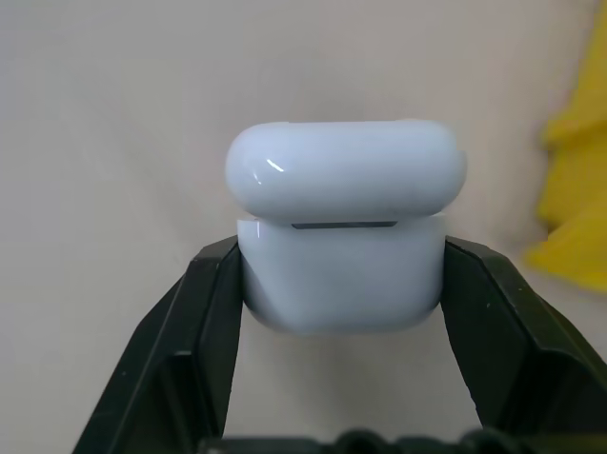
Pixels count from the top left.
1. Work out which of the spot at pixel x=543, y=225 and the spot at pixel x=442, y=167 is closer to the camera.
The spot at pixel x=442, y=167.
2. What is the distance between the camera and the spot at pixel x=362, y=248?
3.2 in.
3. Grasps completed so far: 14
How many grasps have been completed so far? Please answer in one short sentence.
14 grasps have been completed so far.
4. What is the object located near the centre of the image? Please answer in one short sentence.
It appears to be a white wireless earbud case with its lid slightly open.
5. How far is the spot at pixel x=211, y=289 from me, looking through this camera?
2.7 in.
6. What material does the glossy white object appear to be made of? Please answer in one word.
Plastic
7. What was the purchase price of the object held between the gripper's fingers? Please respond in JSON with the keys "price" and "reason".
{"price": null, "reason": "The price cannot be determined from the photo."}
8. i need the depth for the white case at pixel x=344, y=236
3.2 in.
